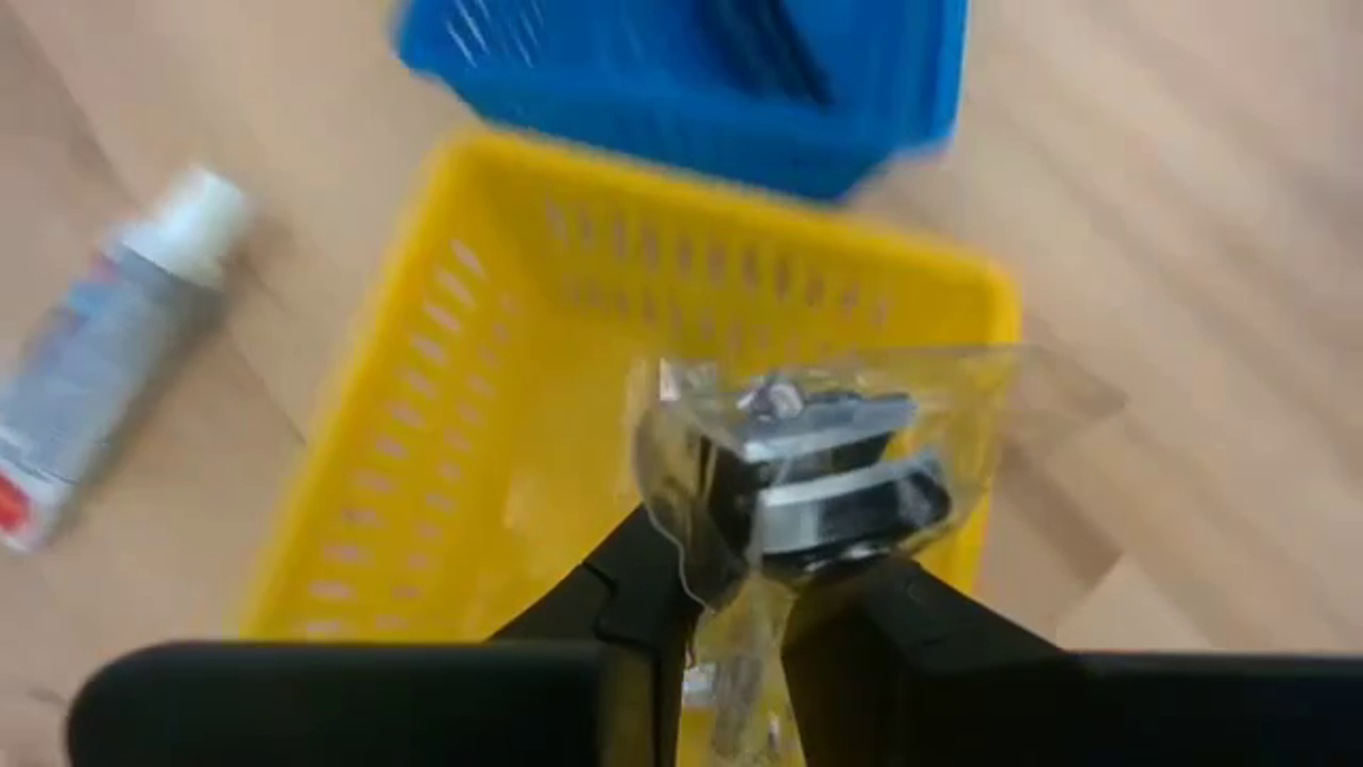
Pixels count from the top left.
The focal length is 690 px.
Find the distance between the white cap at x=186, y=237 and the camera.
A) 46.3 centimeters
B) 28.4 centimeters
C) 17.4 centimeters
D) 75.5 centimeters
C
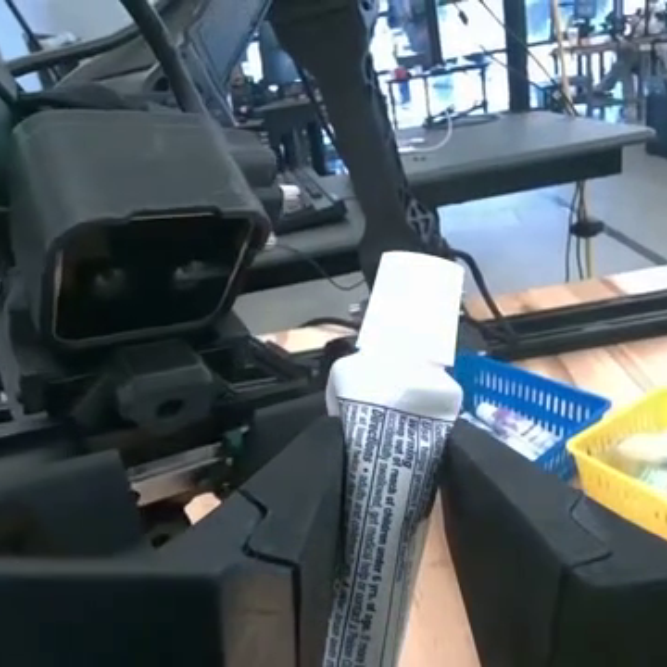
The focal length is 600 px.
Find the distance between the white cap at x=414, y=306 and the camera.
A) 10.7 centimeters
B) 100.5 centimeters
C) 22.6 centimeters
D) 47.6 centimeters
A
